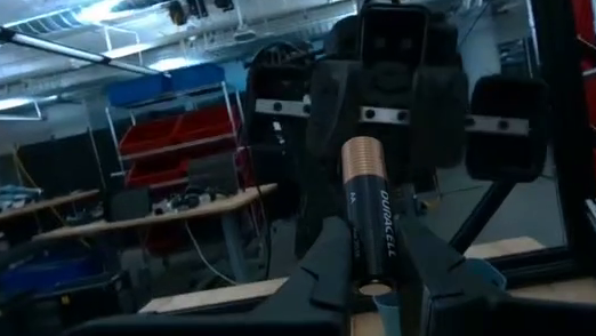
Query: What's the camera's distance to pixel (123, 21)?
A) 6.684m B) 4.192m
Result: B
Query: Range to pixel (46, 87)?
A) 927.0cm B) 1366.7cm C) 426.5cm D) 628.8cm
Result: C
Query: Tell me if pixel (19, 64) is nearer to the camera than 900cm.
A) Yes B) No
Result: A
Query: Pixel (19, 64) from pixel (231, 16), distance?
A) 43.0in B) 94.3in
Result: B
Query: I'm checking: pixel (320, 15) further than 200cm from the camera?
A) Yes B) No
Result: A
